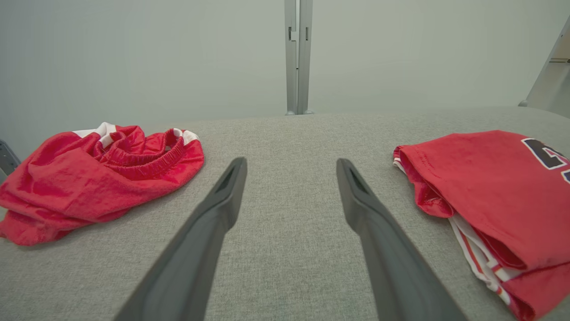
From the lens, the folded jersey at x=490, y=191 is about 8.0 in away.
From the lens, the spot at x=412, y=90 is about 30.8 in away.
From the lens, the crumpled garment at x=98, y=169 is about 8.3 in away.
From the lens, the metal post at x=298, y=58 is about 26.8 in away.
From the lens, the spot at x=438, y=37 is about 27.0 in away.
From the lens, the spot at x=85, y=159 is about 8.5 in away.
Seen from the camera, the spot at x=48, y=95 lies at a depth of 25.3 in.
